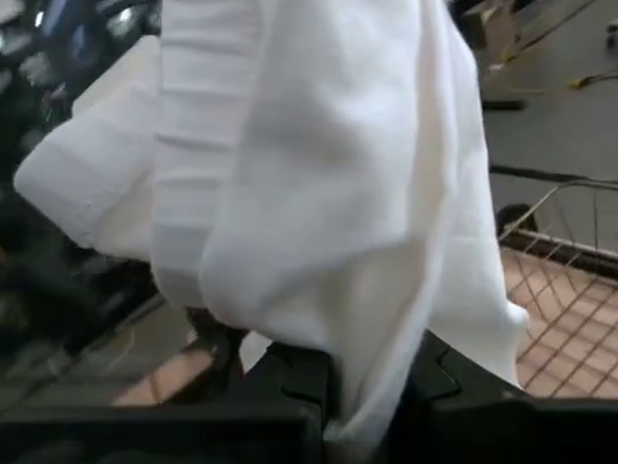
Input: Is the cloth located at <313, 194> farther from the camera than pixel <273, 362>? Write 1 for yes and 0 for no.
Output: 1
Input: Range to pixel <528, 96> (cm)? Leave out the unit.
Output: 315.7
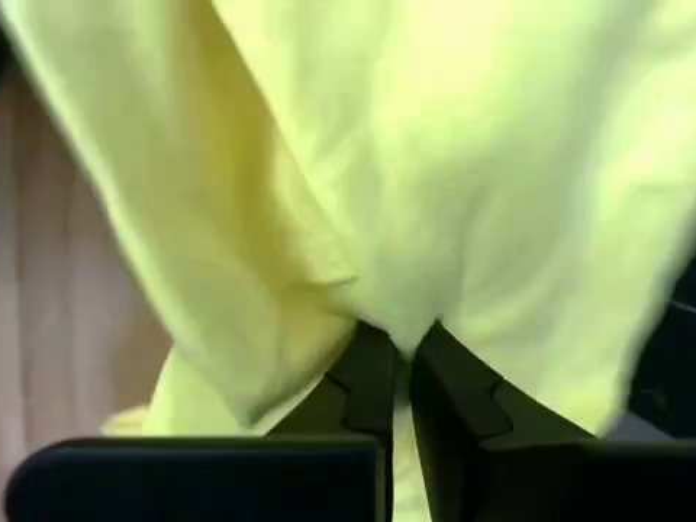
Input: Is pixel <461, 367> farther from the camera than the neon-yellow cloth located at <467, 189>? Write 1 for yes and 0 for no.
Output: 0
Input: Range to pixel <84, 58> (cm)? Leave out the unit.
Output: 9.5
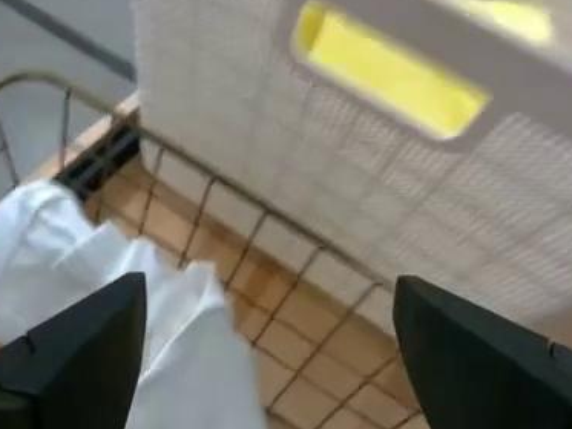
Input: Is the white cloth located at <51, 267> farther from the camera than pixel <135, 14>? Write 1 for yes and 0 for no.
Output: 0
Input: Range to pixel <509, 212> (cm)? Leave out the unit.
Output: 22.5
